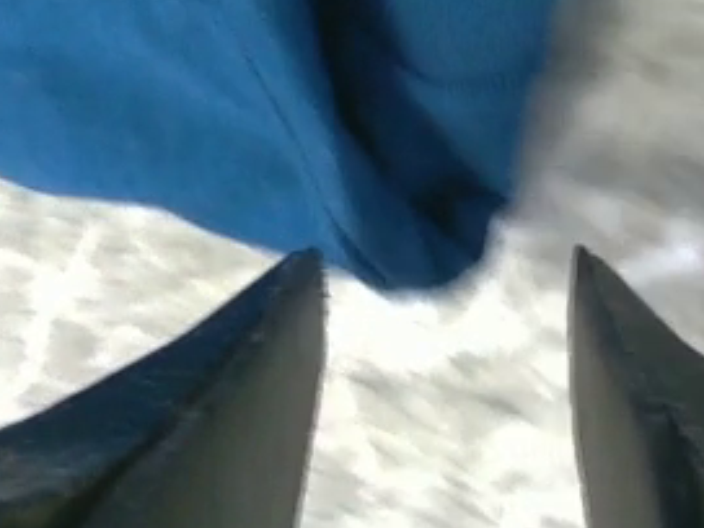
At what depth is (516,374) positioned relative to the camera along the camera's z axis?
0.643 ft

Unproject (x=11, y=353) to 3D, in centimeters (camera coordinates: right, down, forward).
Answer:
(-8.8, 2.2, 28.1)

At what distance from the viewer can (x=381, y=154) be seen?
0.529 ft

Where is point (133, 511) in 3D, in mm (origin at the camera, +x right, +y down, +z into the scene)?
(-15, 17, 77)

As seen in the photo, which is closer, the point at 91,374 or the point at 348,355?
the point at 348,355

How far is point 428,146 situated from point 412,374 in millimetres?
66

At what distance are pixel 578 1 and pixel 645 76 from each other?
1.5 centimetres

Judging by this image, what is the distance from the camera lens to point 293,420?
0.435 feet

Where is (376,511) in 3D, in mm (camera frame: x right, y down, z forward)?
(7, 57, 247)

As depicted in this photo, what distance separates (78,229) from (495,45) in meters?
0.122

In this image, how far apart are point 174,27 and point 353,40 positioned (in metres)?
0.036

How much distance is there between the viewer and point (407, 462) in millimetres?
229

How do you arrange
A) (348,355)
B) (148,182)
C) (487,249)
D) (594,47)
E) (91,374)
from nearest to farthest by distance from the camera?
(594,47) < (487,249) < (148,182) < (348,355) < (91,374)

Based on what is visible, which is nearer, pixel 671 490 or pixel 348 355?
pixel 671 490

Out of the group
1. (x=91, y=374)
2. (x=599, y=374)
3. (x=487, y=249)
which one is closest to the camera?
(x=599, y=374)

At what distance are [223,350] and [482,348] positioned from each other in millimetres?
97

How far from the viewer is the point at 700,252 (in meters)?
0.159

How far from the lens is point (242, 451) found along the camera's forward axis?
10.7cm

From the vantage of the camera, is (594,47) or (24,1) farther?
(24,1)

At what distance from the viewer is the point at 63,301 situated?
254 mm

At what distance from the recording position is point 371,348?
21.1 cm

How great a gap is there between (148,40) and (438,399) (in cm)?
9.1

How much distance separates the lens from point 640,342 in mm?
105
